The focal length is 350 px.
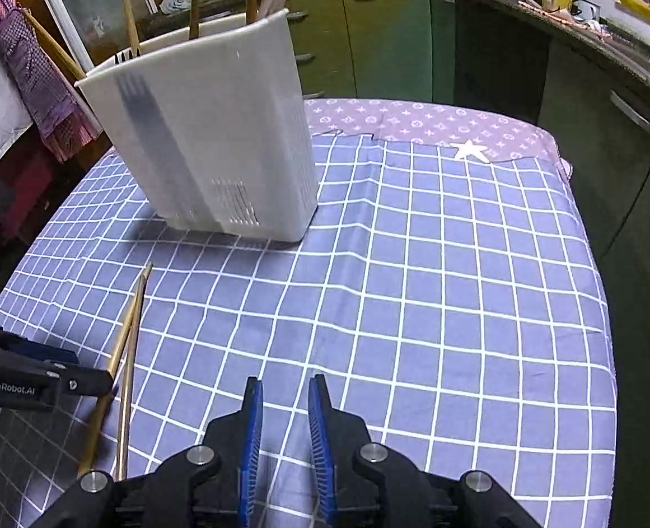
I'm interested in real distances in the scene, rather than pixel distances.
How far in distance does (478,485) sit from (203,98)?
7.97 inches

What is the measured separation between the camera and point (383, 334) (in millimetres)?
203

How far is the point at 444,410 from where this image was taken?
0.17m

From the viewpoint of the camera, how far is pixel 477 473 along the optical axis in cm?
6.6

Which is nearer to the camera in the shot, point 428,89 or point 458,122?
point 458,122

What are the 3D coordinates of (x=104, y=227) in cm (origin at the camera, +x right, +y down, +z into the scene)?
(-22.9, -4.5, 30.9)

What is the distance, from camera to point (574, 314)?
19.3 centimetres

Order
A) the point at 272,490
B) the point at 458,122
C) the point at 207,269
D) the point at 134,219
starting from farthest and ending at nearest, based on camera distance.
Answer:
1. the point at 458,122
2. the point at 134,219
3. the point at 207,269
4. the point at 272,490

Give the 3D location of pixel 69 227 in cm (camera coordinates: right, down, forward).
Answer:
(-30.0, -5.4, 32.9)

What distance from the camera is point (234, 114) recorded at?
0.564 ft

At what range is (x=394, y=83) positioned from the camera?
1561mm

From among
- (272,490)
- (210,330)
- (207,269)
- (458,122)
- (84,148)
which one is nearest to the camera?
(272,490)

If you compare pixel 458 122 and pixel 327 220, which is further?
pixel 458 122

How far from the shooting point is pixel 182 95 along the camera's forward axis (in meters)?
0.17

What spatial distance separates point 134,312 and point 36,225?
1.33 meters

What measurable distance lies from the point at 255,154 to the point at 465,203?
172mm

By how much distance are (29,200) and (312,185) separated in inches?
54.07

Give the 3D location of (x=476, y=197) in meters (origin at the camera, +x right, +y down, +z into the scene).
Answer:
(0.128, -0.059, 0.270)

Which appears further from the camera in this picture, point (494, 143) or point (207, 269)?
point (494, 143)

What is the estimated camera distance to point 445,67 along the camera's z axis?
1.32 m

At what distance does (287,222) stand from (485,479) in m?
0.20

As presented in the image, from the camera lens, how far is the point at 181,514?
50mm

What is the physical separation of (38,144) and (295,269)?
1.42m
